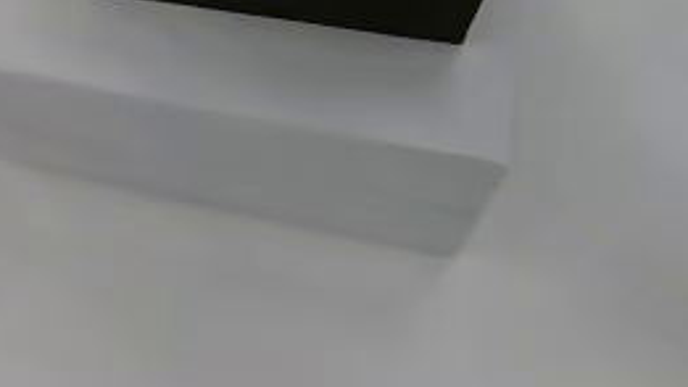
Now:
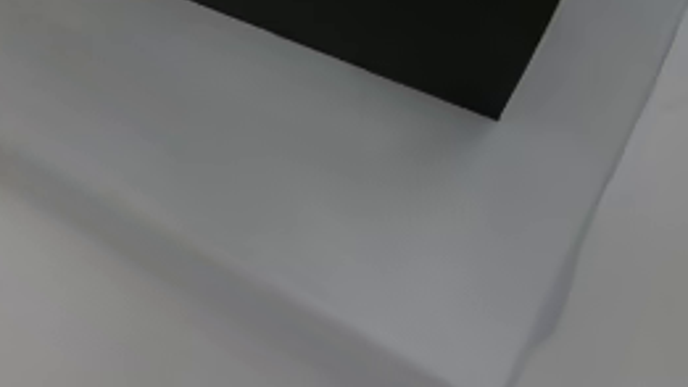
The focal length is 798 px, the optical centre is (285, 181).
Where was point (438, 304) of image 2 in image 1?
[467, 129]
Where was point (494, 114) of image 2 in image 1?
[458, 41]
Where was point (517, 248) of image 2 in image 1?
[493, 97]
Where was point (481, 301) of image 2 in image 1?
[486, 123]
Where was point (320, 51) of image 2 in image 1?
[363, 28]
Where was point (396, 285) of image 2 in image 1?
[445, 126]
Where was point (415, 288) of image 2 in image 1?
[454, 125]
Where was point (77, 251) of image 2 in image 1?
[196, 216]
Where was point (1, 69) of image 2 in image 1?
[193, 72]
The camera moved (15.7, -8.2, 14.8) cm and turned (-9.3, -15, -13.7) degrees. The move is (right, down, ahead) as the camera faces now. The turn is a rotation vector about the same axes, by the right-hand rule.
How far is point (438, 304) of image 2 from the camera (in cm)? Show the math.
Match in image 1: (467, 129)
Lens distortion: small
Corrected for the turn = (467, 129) rotated by (9.3, 15, 13.7) degrees = (737, 62)
Parallax in x = 737 − 438 = 299 px
Pixels from centre = 737 − 285 = 452 px
Depth = (focal length × move right − pixels from centre × move ahead) ÷ parallax = (798 × 15.7 − 452 × 14.8) ÷ 299 = (12528.6 − 6689.6) ÷ 299 = 5839 ÷ 299 = 19.5 cm
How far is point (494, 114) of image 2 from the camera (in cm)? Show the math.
Match in image 1: (458, 41)
Lens distortion: small
Corrected for the turn = (458, 41) rotated by (9.3, 15, 13.7) degrees = (758, -40)
Parallax in x = 758 − 494 = 264 px
Pixels from centre = 758 − 285 = 473 px
Depth = (focal length × move right − pixels from centre × move ahead) ÷ parallax = (798 × 15.7 − 473 × 14.8) ÷ 264 = (12528.6 − 7000.4) ÷ 264 = 5528.2 ÷ 264 = 20.9 cm
